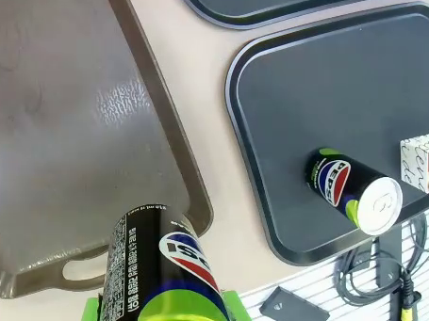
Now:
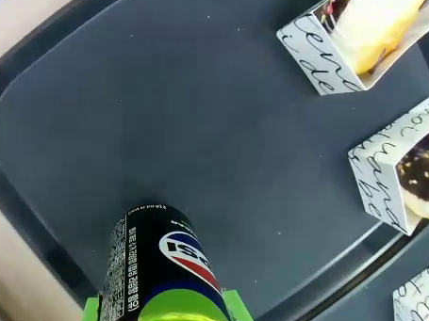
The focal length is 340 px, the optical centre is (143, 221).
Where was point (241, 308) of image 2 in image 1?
on the gripper
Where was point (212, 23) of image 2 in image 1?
out of view
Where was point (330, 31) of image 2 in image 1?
out of view
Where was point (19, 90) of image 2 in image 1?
out of view
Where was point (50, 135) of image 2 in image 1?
out of view
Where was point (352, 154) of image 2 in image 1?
out of view
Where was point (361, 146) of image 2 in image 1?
out of view
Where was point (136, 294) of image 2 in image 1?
on the gripper
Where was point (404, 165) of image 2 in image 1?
out of view
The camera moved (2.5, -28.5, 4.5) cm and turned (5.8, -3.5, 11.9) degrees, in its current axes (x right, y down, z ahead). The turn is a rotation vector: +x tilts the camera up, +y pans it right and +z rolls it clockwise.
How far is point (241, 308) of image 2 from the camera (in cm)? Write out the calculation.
Same point in image 1: it moves with the camera, so can't triangulate
Depth by eye: about 12.3 cm
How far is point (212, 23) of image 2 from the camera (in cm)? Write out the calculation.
Same point in image 1: out of view, so can't triangulate
Depth by eye: about 18.3 cm
